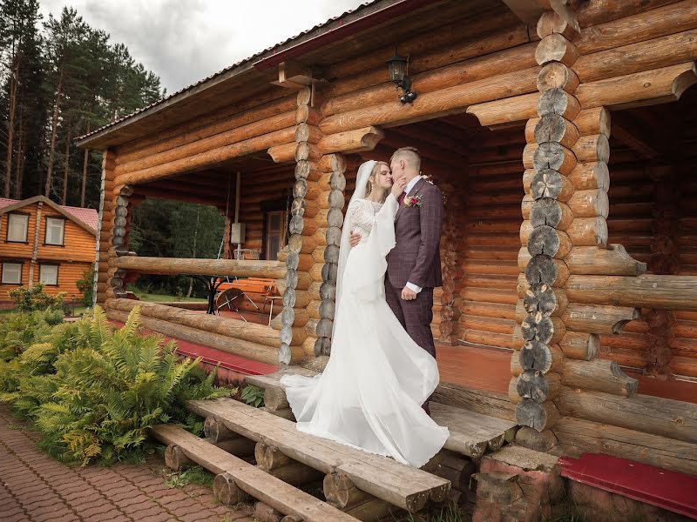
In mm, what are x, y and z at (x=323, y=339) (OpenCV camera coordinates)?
(-312, 1000, 6192)

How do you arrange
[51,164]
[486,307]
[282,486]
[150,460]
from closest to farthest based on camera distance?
[282,486] < [150,460] < [486,307] < [51,164]

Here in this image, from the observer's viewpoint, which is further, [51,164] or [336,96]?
[51,164]

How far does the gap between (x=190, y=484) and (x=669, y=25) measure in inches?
222

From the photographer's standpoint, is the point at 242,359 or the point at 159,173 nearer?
the point at 242,359

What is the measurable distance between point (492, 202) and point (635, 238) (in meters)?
2.28

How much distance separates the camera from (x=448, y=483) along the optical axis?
3314 millimetres

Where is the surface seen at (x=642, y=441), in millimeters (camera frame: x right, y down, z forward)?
(2147, 1319, 3510)

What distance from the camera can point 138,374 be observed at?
17.1ft

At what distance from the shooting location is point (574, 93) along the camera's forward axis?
401cm

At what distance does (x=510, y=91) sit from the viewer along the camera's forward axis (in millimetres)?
4426

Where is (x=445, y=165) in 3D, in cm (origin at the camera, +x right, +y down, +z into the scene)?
(160, -157, 797)

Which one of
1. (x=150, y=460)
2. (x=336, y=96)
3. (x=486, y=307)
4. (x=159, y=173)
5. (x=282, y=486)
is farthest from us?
(x=159, y=173)

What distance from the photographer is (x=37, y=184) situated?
33.1 metres

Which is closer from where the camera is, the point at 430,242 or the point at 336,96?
the point at 430,242

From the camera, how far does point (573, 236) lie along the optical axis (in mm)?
3931

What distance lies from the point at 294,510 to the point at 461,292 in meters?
5.52

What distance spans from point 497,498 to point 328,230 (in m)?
3.73

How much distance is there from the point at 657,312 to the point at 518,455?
3.52m

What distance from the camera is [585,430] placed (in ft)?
12.3

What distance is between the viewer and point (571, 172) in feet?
13.0

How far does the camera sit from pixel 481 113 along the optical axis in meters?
4.61

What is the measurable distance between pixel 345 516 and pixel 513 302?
525 centimetres
